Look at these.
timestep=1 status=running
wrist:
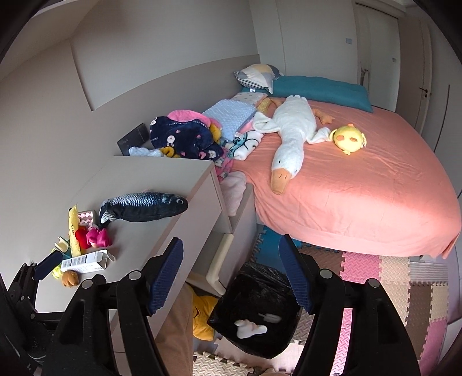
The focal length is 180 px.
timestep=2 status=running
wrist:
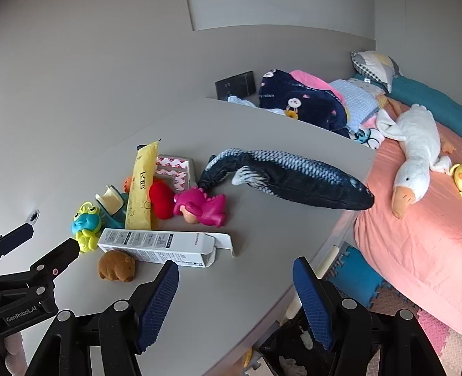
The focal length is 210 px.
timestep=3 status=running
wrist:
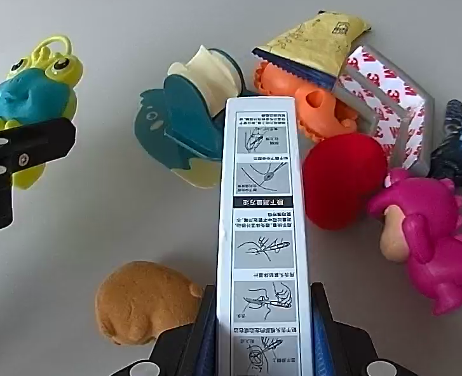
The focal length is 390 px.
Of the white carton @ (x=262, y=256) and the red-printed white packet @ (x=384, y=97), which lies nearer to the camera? white carton
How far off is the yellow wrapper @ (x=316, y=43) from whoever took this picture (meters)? 0.22
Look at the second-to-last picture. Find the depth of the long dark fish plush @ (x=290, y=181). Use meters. 0.22
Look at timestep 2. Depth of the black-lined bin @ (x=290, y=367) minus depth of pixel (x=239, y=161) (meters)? 0.33
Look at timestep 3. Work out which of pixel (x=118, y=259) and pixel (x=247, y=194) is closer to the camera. pixel (x=247, y=194)
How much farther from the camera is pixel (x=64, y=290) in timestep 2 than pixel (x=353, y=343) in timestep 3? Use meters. 0.11
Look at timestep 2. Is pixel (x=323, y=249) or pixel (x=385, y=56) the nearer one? pixel (x=323, y=249)
